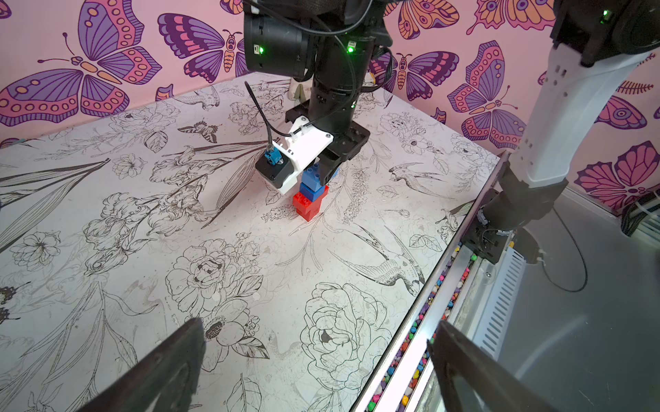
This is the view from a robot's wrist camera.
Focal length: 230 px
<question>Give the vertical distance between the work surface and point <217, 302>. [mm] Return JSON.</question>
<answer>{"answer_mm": 0}</answer>
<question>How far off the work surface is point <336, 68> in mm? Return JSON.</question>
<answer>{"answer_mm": 261}</answer>
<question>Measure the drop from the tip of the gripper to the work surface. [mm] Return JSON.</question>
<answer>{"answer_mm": 260}</answer>
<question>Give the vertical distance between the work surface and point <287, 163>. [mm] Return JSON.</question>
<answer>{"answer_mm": 186}</answer>
